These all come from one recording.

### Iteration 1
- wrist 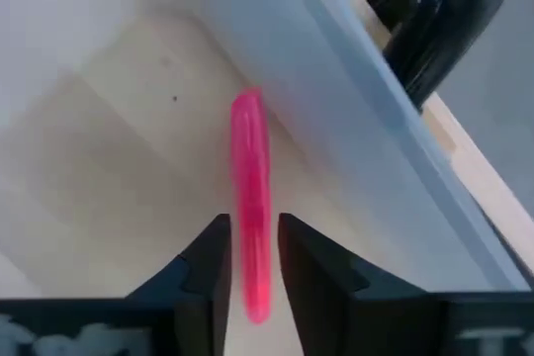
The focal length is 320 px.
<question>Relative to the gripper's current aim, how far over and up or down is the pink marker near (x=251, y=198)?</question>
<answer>left by 0.1 inches; up by 0.2 inches</answer>

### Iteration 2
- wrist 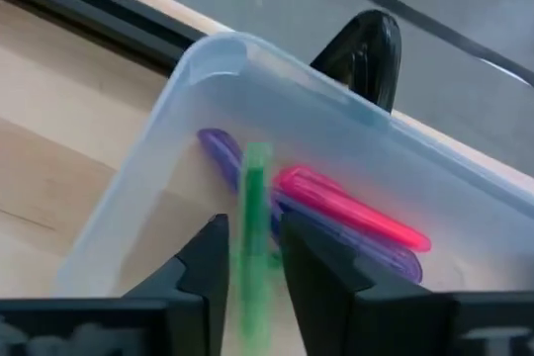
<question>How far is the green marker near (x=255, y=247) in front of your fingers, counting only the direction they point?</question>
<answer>1.1 inches</answer>
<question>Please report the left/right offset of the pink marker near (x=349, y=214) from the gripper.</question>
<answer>right by 1.8 inches</answer>

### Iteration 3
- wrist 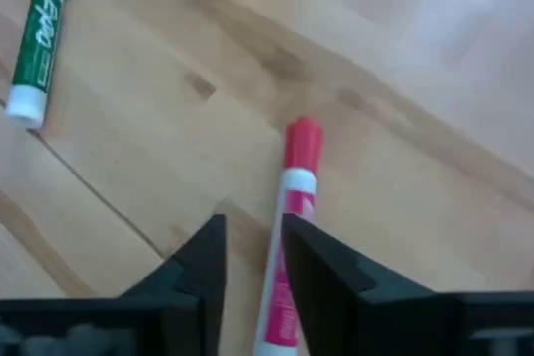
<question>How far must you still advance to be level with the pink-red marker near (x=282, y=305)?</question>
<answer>0.4 inches</answer>
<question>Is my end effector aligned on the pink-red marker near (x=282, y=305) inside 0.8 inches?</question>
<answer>no</answer>

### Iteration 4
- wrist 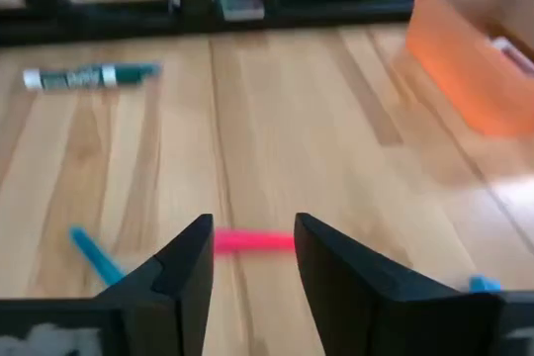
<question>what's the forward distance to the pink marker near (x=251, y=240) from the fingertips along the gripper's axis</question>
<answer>3.9 inches</answer>
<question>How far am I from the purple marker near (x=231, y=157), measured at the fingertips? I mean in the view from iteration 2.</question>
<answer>2.0 inches</answer>
